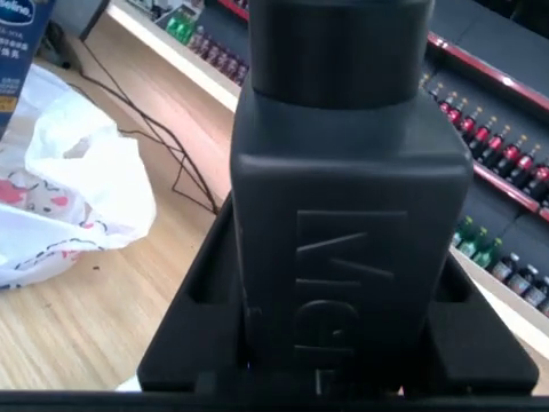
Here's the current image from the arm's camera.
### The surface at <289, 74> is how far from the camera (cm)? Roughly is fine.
6 cm.

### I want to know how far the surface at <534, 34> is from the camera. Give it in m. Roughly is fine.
1.60 m.

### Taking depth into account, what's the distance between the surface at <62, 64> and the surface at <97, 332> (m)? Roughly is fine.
0.64 m.

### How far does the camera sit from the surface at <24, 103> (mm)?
377 mm.

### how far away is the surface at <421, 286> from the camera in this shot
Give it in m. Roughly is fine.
0.06 m.

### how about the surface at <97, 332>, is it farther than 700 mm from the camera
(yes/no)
No.

